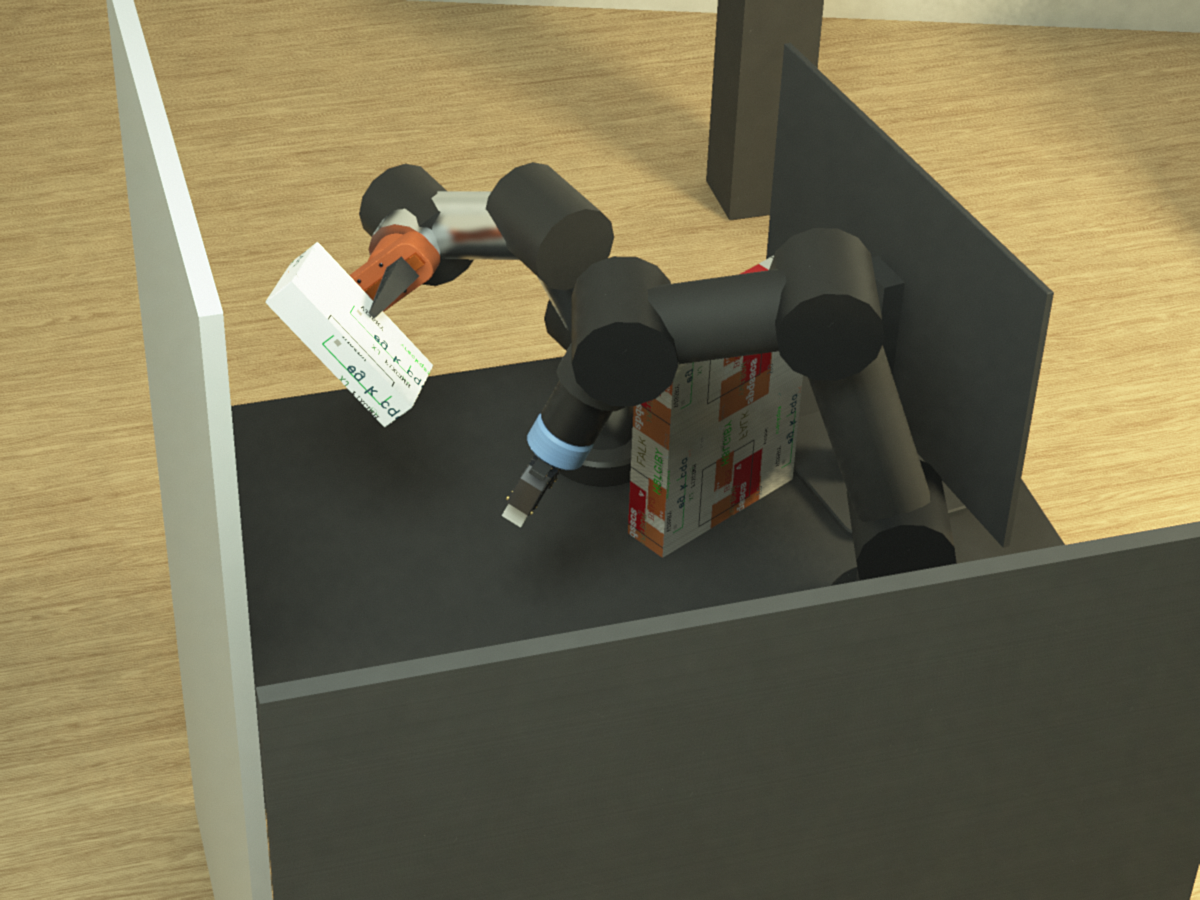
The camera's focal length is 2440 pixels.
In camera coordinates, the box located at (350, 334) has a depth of 2.4 m.
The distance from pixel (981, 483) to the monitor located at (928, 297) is 0.2 m.
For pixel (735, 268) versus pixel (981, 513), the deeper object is pixel (735, 268).
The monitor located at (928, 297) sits 2.6 m from the camera.
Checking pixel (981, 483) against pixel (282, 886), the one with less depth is pixel (282, 886).
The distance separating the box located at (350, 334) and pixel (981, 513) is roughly 0.7 m.
